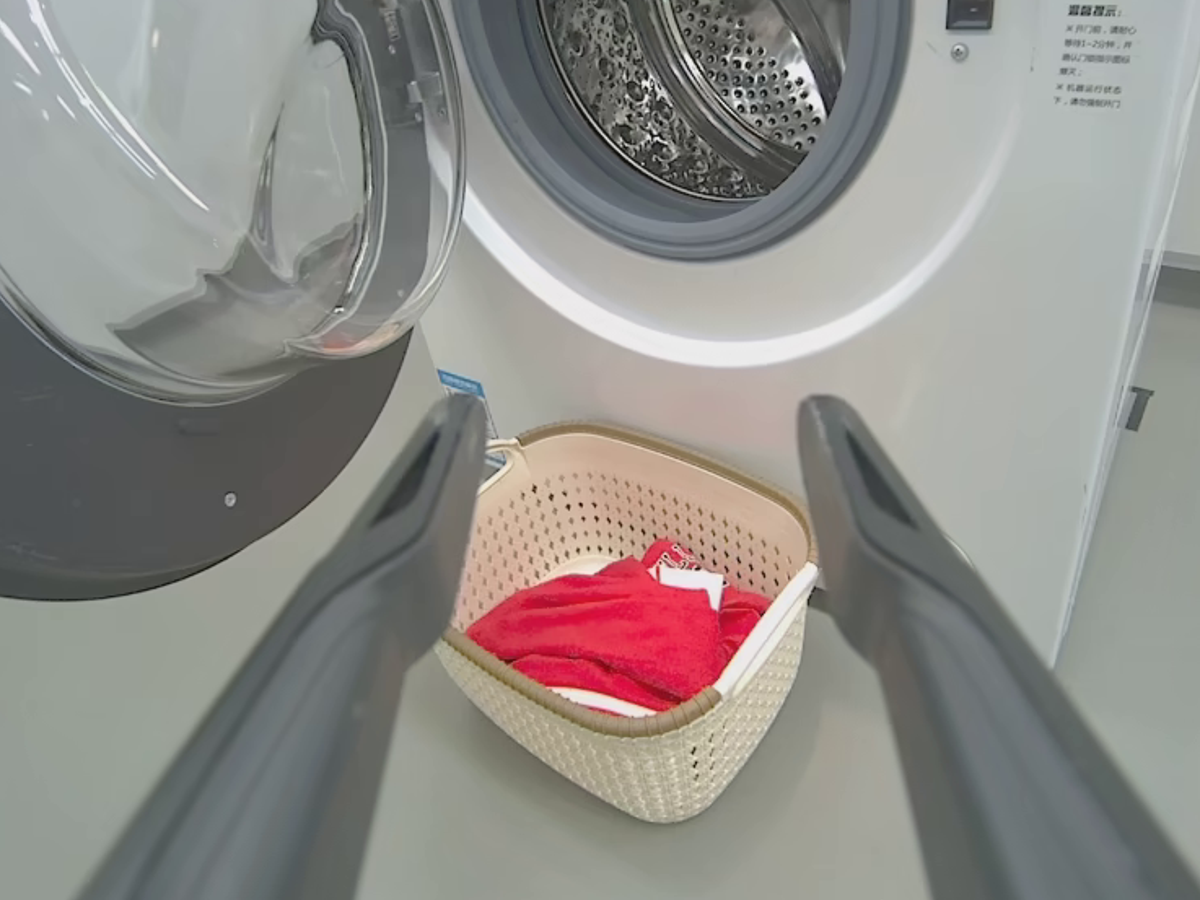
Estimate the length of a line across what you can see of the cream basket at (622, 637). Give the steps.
Real size ≈ 25.8 cm
Edges: (582, 788), (673, 446)
Size in pixels = √((673 − 582)² + (788 − 446)²) = 354 px
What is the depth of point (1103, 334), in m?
0.42
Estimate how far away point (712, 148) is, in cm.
53.3
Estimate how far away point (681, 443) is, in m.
0.65
